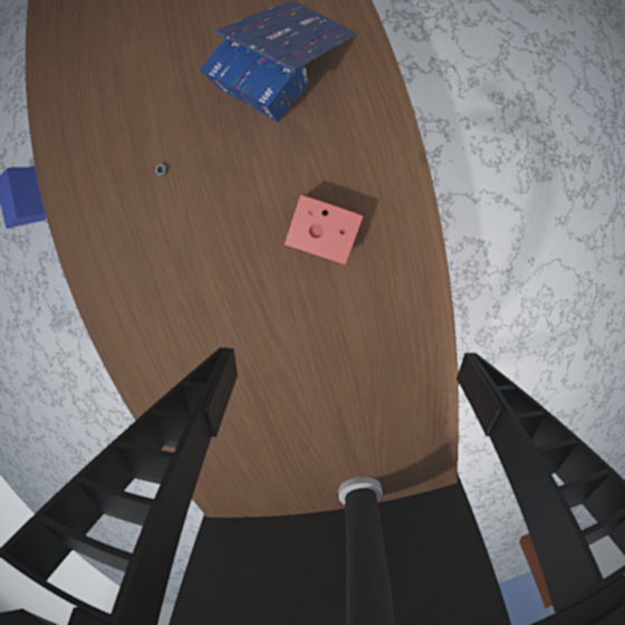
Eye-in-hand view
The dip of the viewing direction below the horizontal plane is 69 degrees.
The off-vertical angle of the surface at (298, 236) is 90 degrees.
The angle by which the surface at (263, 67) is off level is 0 degrees.
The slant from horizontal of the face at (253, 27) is 37 degrees.
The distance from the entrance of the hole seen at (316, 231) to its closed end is 0.8 centimeters.
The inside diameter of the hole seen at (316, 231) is 1.7 centimeters.
